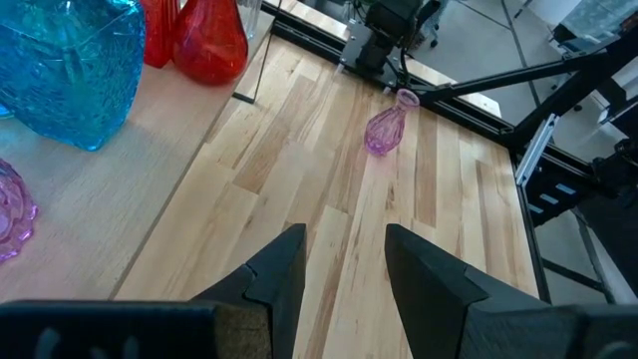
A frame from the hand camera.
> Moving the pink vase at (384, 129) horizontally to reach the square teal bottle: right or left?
left
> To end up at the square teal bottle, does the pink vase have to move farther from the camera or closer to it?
closer
